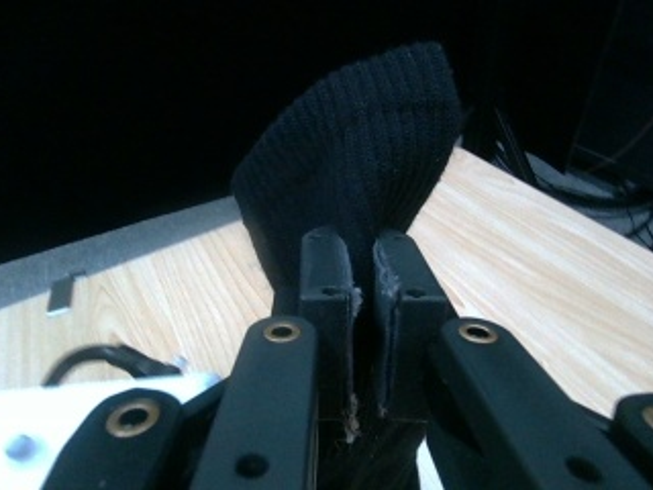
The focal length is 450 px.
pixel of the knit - (x=358, y=154)
